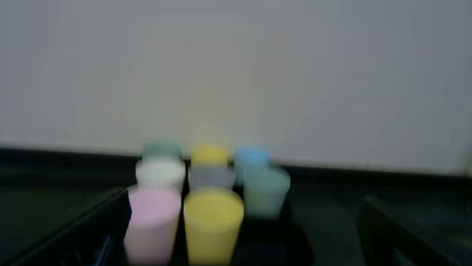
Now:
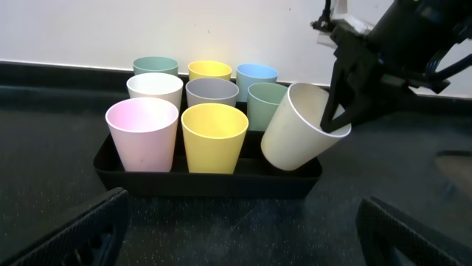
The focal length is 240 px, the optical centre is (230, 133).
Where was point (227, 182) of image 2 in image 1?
out of view
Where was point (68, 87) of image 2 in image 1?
[78, 168]
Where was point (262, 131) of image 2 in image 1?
[256, 217]
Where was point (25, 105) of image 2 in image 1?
[36, 187]
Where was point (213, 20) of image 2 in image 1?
[213, 111]
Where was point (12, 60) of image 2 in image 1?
[32, 145]
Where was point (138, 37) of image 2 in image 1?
[146, 125]
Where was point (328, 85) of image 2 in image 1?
[318, 163]
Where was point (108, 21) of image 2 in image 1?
[122, 113]
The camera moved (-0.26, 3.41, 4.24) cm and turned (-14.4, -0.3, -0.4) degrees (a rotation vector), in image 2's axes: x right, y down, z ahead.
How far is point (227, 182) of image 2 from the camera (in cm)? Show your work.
Same point in image 1: out of view, so can't triangulate
Depth ≈ 26.4 cm
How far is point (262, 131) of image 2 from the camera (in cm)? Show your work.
Same point in image 1: (256, 217)
Lens distortion: small
Corrected for the turn = (256, 217) rotated by (14.4, 0.3, 0.4) degrees = (256, 154)
Disparity in y = 154 - 131 = 23 px
Pixels from centre = 154 - 133 = 21 px
Depth = (focal length × move down - pixels from centre × move ahead) / disparity = (240 × 3.41 - 21 × 4.24) / 23 = (818.4 - 89.04) / 23 = 729.36 / 23 = 31.7 cm
